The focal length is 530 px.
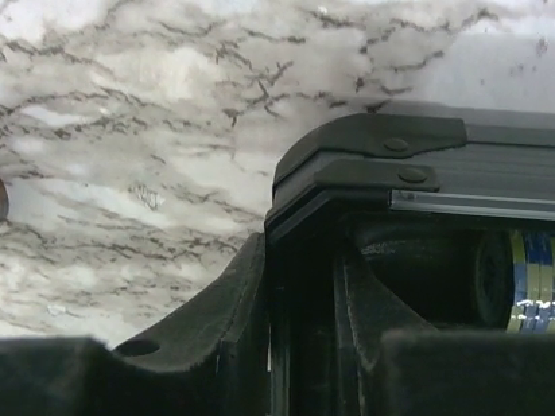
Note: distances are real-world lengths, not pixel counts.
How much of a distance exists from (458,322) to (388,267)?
2.6 centimetres

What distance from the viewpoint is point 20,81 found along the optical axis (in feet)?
0.528

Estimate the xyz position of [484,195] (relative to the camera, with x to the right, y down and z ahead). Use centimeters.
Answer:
(4.4, -0.3, 10.8)

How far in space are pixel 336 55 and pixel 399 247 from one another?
0.188 feet

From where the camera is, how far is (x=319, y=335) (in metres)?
0.141

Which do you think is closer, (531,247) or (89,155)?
(531,247)

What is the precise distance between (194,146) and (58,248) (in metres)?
0.068

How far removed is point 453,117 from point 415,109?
11 millimetres

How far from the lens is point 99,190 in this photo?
17.9 cm

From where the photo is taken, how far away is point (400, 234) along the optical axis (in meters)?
0.149

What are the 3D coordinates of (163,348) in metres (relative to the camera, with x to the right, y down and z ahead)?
(-0.015, 0.019, 0.075)

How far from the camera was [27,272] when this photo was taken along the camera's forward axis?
0.666 feet

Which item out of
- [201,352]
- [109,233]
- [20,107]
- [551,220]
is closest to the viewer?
[201,352]

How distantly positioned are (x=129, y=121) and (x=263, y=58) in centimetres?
4.7

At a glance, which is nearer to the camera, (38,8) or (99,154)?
(38,8)

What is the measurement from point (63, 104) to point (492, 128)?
12.6cm

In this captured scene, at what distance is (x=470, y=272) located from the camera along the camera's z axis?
0.146 m

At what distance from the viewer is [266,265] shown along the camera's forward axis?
11.9 centimetres

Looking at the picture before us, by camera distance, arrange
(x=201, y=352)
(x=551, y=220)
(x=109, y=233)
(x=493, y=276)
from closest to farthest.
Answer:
(x=201, y=352)
(x=551, y=220)
(x=493, y=276)
(x=109, y=233)

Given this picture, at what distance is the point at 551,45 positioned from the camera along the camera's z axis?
0.443 feet

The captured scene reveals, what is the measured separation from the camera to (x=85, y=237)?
0.191m

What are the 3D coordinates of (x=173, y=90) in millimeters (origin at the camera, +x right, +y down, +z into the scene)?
(-30, -35, 156)

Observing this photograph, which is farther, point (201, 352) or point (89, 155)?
point (89, 155)
